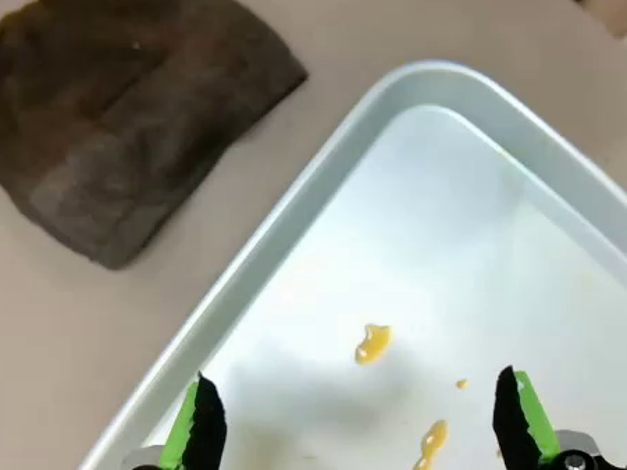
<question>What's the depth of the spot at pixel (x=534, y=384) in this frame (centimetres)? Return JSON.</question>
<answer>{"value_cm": 25.1}</answer>
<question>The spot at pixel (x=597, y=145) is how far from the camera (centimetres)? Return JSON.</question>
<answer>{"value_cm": 28.2}</answer>
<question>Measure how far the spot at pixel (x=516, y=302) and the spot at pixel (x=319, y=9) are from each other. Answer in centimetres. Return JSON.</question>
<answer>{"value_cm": 20.1}</answer>
